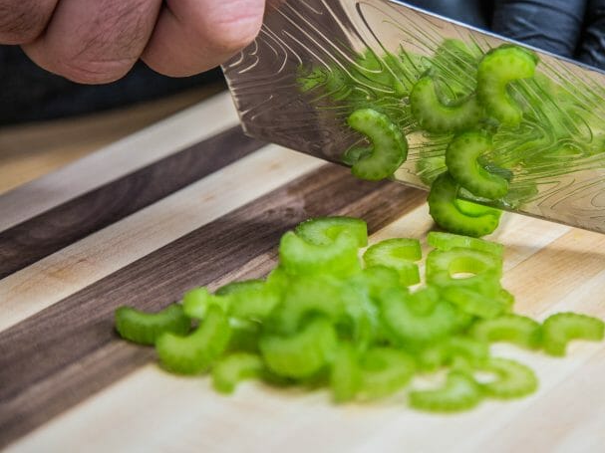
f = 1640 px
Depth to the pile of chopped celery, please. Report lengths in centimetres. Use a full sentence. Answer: The camera sees the pile of chopped celery at a depth of 49.7 cm.
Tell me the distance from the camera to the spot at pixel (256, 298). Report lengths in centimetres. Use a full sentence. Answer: The image puts the spot at pixel (256, 298) at a depth of 50.9 cm.
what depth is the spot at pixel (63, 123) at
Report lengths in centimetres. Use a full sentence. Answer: Relative to the camera, the spot at pixel (63, 123) sits at a depth of 72.1 cm.
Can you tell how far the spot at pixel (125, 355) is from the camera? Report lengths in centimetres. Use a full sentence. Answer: The distance from the camera to the spot at pixel (125, 355) is 51.6 cm.
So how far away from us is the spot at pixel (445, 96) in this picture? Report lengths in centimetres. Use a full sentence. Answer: By my estimate, the spot at pixel (445, 96) is 55.8 cm from the camera.
